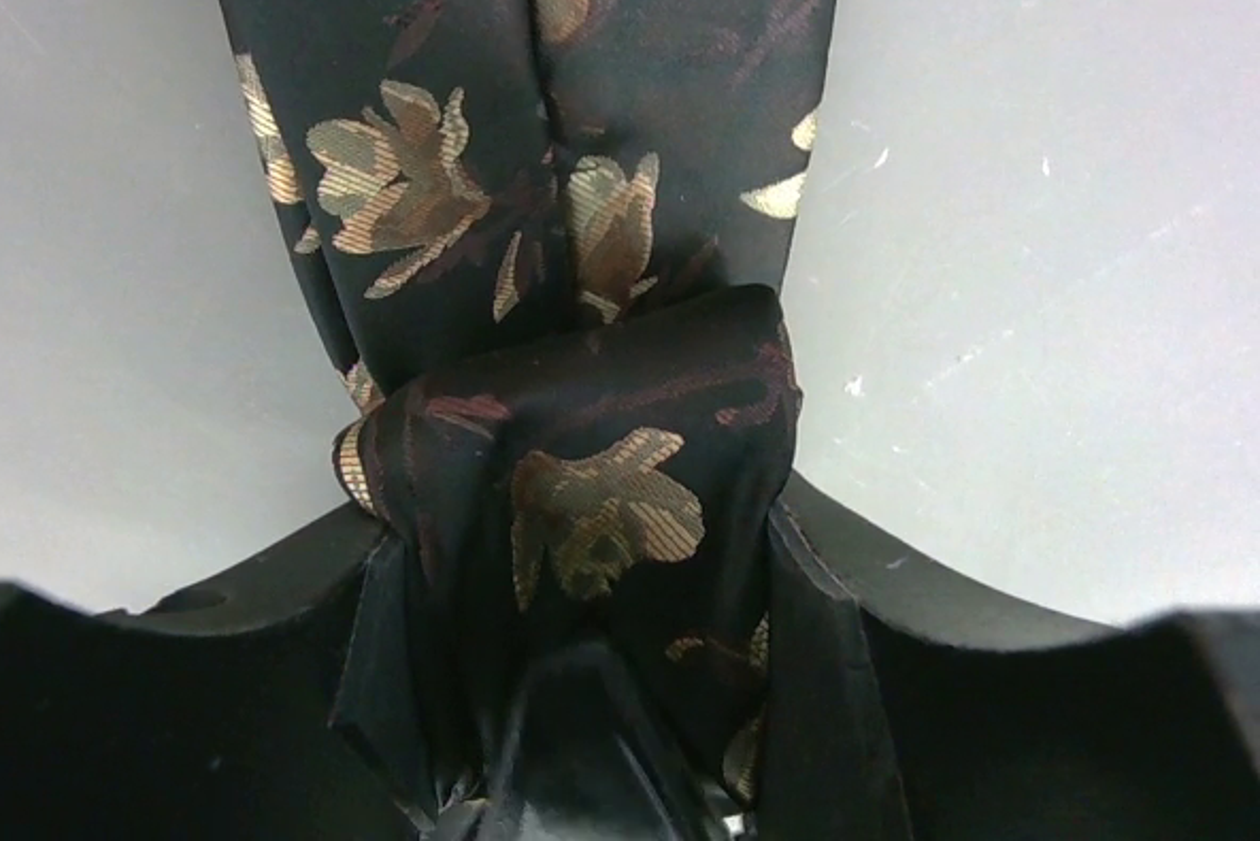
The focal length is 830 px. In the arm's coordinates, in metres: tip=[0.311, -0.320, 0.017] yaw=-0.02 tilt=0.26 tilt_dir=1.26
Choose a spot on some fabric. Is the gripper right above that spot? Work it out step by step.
Fabric: pixel (528, 43)
Going straight down, the gripper lands at: (595, 438)
Error right in the picture: about -0.008 m
Error up in the picture: about 0.074 m
Picture right, in the arm's axes = (cos(yaw), sin(yaw)) = (cos(-0.02), sin(-0.02)) = (1.000, -0.020)
Picture up, in the arm's axes = (-sin(yaw), cos(yaw)) = (0.020, 1.000)
Move = error right * picture right + error up * picture up = -0.008 * (1.000, -0.020) + 0.074 * (0.020, 1.000) = (-0.007, 0.074) m
New position = tip + move = (0.311, -0.320) + (-0.007, 0.074) = (0.304, -0.246) m
Length of the move = sqrt((-0.007)^2 + 0.074^2) = 0.074 m
Lined up (within 0.02 m)? 0.074 >= 0.02, so no
